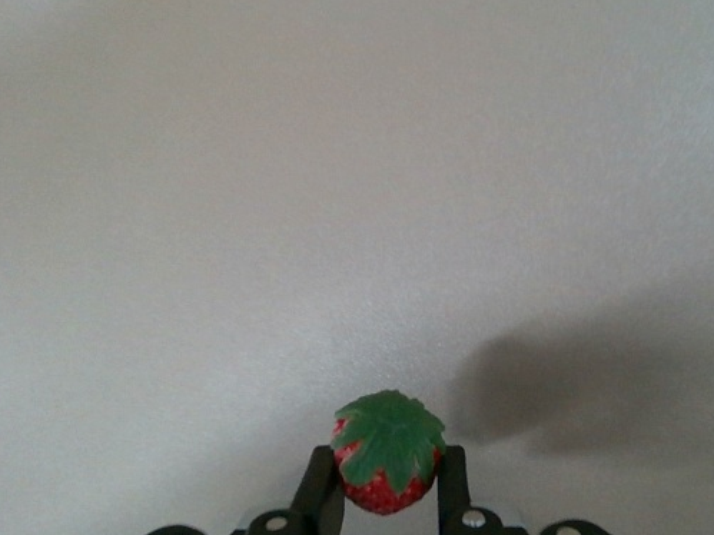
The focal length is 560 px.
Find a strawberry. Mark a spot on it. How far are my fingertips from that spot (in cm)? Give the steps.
Where the fingertips would meet: pixel (389, 475), depth: about 16.4 cm
Strawberry: pixel (388, 461), depth: about 14.1 cm
Ahead = object depth - fingertip depth = 14.1 - 16.4 = -2.3 cm
Right of the fingertips: about 0.1 cm
Down from the fingertips: about -1.2 cm
Straight-line distance = sqrt(ahead^2 + right^2 + down^2) = sqrt((-2.3)^2 + 0.1^2 + (-1.2)^2) = 2.6 cm
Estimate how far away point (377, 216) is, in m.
0.200
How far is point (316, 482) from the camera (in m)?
0.136
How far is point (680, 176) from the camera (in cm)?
16.4
